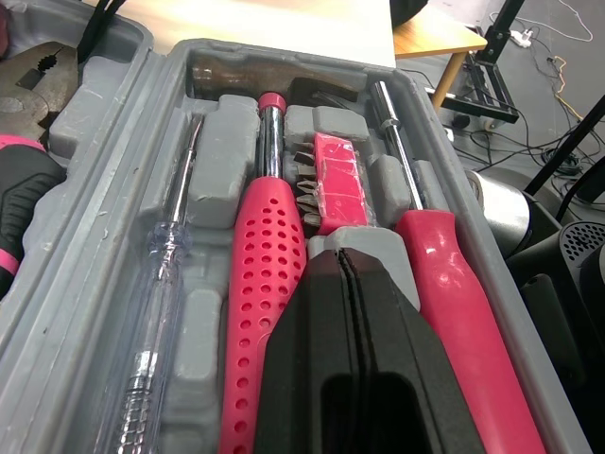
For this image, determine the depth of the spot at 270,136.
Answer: That's 0.146 metres.
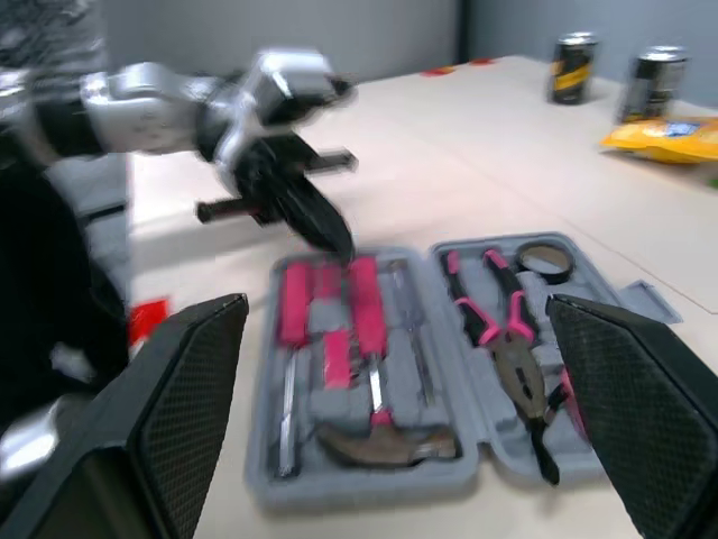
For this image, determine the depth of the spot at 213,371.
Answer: That's 0.081 metres.
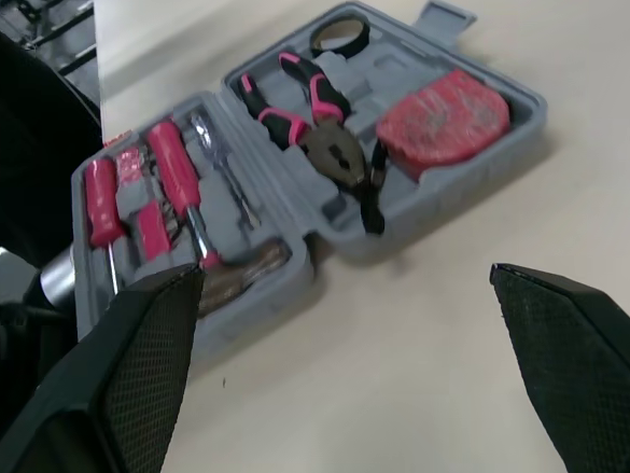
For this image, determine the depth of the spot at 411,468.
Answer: That's 0.137 metres.
